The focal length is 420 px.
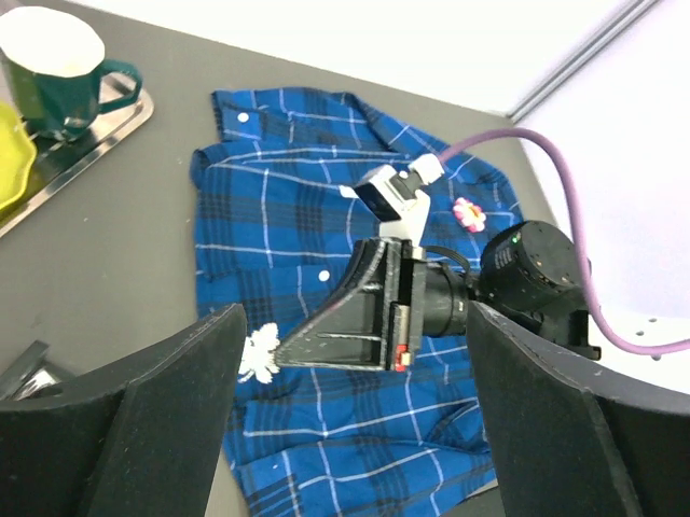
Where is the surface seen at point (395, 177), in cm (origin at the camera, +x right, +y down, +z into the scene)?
(3.4, -6.3, 32.6)

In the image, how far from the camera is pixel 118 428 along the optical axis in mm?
72

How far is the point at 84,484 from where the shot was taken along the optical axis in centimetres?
6.6

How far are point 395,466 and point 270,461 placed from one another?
14.1cm

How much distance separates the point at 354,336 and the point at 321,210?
0.311 meters

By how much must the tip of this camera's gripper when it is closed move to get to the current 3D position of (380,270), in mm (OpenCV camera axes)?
(21, -10, 164)

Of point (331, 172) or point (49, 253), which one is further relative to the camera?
point (331, 172)

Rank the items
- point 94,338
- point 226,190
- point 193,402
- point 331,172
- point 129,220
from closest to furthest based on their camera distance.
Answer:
point 193,402 → point 94,338 → point 129,220 → point 226,190 → point 331,172

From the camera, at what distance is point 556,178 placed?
91.8 centimetres

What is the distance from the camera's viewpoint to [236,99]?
1.960 feet

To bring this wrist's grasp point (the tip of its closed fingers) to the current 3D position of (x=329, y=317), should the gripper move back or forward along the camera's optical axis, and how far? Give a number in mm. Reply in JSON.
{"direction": "forward", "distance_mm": 157}

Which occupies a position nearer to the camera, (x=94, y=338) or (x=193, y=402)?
(x=193, y=402)

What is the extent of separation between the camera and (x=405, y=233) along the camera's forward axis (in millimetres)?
333

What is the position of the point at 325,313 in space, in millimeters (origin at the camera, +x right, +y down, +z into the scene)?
(-18, 40, 306)

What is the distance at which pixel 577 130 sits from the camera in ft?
2.925

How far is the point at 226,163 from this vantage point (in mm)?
536

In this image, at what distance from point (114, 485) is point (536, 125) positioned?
42.42 inches

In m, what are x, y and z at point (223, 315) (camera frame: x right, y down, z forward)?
(-0.039, 0.017, 0.130)

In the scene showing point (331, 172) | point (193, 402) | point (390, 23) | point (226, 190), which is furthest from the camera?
point (390, 23)

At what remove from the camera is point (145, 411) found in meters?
0.081

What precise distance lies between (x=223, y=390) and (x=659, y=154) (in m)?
0.905

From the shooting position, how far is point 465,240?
71.7cm

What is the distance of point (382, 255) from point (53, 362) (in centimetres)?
31.8

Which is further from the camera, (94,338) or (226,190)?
(226,190)

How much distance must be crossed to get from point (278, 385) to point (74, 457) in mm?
414

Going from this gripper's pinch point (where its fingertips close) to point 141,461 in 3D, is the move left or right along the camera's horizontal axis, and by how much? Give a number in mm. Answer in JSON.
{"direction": "left", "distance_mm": 41}

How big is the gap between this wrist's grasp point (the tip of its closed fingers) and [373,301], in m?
0.167
